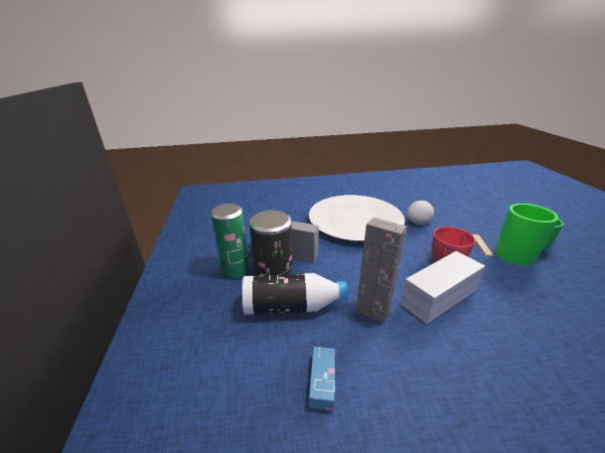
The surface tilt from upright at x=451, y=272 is 90 degrees.
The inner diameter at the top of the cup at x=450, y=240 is 65 millimetres.
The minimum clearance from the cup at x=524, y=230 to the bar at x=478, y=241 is 11 millimetres.
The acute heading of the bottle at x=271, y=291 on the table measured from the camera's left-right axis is 4 degrees.
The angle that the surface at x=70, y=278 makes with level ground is 90 degrees.
